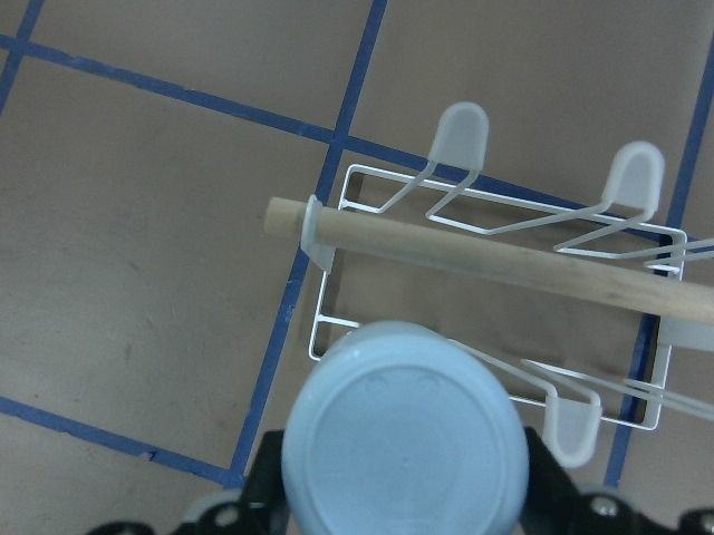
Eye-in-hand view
**Question:** What depth would a depth sensor at the camera report for point (550, 508)? Answer in a sentence.
**Answer:** Point (550, 508) has a depth from the camera of 119 millimeters.

**Question:** depth from camera for point (538, 503)
Answer in a sentence.
**Answer:** The camera sees point (538, 503) at a depth of 127 millimeters.

**Question:** What is the distance between point (92, 180) and point (438, 312), measured point to point? Answer in a sentence.
**Answer:** The direct distance between point (92, 180) and point (438, 312) works out to 254 millimeters.

**Question:** Estimate the distance between the camera and point (438, 312). Answer in a sentence.
**Answer:** Point (438, 312) lies at roughly 347 millimeters from the camera.

**Question:** how far away is point (80, 434) from the camera in this shot
Answer in a sentence.
**Answer:** Point (80, 434) has a depth from the camera of 341 millimeters.

**Question:** What's the camera's distance to point (339, 315)? Answer in a sentence.
**Answer:** Judging by eye, point (339, 315) is 347 millimeters from the camera.

**Question:** Point (550, 508) to point (538, 503), how far? Answer in a sentence.
**Answer:** distance from point (550, 508) to point (538, 503) is roughly 8 millimeters

**Question:** How far is point (652, 322) from me, looking through this camera? Answer in a sentence.
**Answer:** Measured from the camera, point (652, 322) is 344 millimeters away.

